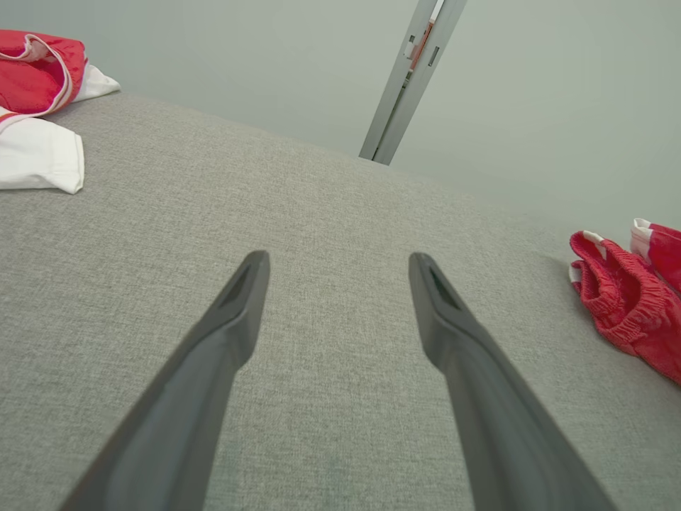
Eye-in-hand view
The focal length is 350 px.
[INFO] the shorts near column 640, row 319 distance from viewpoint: 280 mm
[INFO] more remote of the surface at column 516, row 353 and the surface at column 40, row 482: The surface at column 516, row 353
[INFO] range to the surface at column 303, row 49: 626 mm
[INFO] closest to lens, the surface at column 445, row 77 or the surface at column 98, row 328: The surface at column 98, row 328
